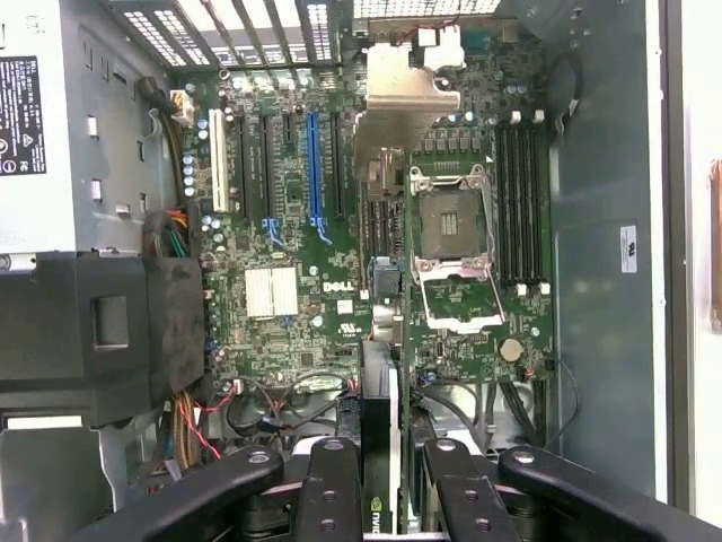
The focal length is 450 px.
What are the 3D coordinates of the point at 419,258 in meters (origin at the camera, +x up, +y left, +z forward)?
(0.016, -0.052, 0.389)

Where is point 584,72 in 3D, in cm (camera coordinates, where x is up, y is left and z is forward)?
(15.1, -16.7, 32.8)

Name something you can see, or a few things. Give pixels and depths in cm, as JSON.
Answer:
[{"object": "green board", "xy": [295, 227], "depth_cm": 39.0}, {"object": "gpu", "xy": [389, 408], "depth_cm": 13.1}, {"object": "square silver socket", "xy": [451, 227], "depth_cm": 39.1}]

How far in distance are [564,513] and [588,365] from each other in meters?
0.286

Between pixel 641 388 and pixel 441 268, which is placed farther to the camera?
pixel 441 268

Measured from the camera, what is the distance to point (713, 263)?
0.417 m

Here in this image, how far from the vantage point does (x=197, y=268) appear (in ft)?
1.183

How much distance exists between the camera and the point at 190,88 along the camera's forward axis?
1.260 ft

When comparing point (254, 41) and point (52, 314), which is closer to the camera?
point (52, 314)

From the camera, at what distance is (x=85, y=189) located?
0.848ft

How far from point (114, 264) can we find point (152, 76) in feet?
0.589

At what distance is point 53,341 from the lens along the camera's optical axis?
0.245 meters

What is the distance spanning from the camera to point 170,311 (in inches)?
12.12

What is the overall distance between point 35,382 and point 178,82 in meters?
0.267

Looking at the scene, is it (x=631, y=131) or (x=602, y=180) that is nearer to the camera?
(x=631, y=131)

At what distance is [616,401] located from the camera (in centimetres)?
29.6

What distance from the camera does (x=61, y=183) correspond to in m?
0.245

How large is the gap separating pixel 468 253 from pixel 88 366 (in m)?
0.295
